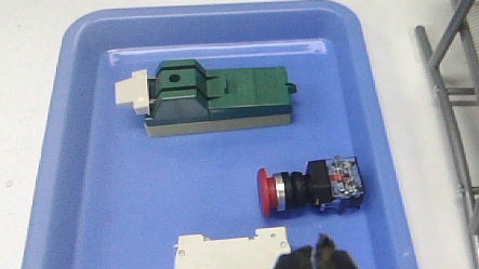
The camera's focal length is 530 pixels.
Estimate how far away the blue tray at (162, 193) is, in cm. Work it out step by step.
Actual size: about 26.1 cm
Endpoints: (31, 221), (387, 146)
Size in pixels = sqrt((387 - 31)^2 + (221 - 146)^2) = 364 px
Distance = focal length * actual size / size in pixels = 530 * 26.1 / 364 = 38.0 cm
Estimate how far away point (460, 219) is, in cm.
41.4
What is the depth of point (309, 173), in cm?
39.5
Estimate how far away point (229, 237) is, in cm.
39.6
